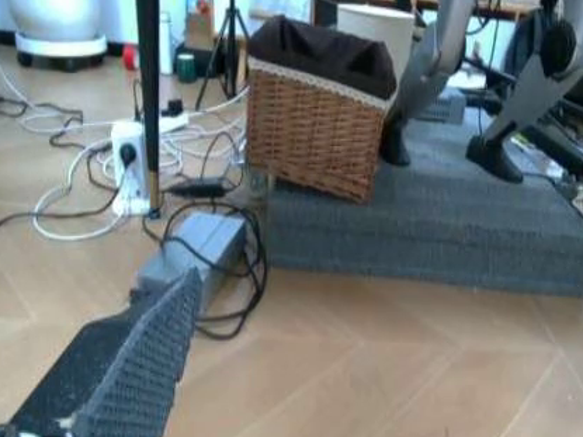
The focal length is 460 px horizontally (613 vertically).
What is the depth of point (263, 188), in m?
1.318
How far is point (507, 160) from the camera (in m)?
1.288
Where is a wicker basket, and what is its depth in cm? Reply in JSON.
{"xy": [313, 128], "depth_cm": 98.6}
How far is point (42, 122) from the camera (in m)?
1.618
